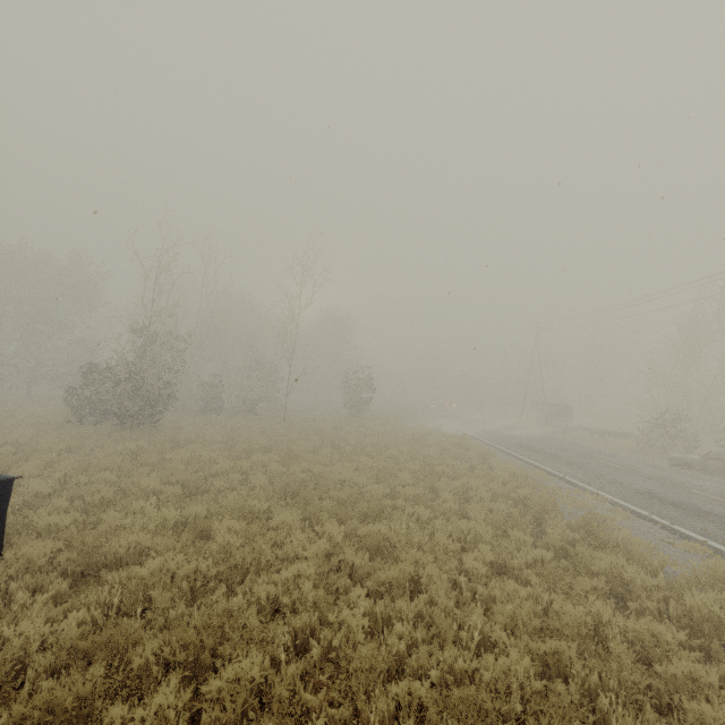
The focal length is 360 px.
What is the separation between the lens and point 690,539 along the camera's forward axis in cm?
869

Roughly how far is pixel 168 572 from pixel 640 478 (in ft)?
53.9

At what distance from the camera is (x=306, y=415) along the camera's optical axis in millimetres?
31891

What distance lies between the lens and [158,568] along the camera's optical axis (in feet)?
18.1

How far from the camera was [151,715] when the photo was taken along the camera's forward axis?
3197 millimetres

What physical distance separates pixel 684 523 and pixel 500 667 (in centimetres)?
897

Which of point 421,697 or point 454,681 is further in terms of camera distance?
point 454,681

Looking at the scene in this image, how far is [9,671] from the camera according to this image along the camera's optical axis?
3.97 m

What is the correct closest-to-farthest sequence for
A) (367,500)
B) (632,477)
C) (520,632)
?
(520,632) < (367,500) < (632,477)

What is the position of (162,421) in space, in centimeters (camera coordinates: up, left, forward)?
(-357, 1201, 2178)

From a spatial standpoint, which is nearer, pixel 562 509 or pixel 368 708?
pixel 368 708

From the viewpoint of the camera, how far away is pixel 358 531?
7.70 m

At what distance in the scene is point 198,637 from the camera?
4.07 metres

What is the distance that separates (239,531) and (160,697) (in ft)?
12.6

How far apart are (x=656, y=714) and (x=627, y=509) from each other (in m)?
8.54

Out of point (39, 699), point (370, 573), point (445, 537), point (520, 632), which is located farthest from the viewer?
point (445, 537)

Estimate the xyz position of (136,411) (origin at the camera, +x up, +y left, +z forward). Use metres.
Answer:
(-2.43, 11.14, 17.88)

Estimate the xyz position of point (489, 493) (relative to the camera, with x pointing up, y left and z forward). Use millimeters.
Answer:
(-3731, -3634, 10336)

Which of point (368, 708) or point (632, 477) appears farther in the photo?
point (632, 477)

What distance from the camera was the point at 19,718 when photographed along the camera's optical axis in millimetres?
3180

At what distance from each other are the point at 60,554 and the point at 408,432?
18.8m

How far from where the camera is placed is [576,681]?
4.11 meters
